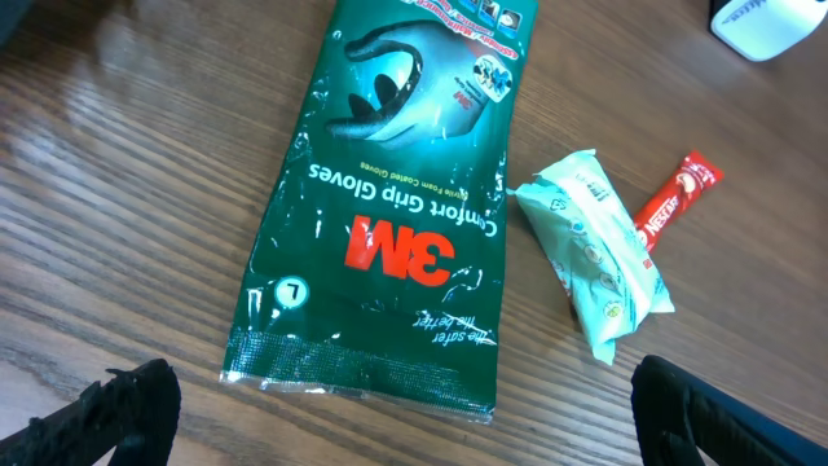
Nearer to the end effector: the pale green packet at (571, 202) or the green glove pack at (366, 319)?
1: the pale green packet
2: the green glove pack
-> 2
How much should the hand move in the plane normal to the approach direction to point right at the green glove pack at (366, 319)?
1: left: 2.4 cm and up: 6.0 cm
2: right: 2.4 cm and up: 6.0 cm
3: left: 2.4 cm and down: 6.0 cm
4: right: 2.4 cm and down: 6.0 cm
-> 3
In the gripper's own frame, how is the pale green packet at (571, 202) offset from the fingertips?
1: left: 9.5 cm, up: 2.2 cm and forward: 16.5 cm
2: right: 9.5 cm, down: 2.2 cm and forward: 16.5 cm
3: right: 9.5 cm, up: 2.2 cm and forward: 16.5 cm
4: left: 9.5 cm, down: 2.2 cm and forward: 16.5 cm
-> 2
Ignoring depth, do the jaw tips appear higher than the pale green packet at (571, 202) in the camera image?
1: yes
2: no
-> 2
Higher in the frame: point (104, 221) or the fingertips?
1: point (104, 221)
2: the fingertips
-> 1
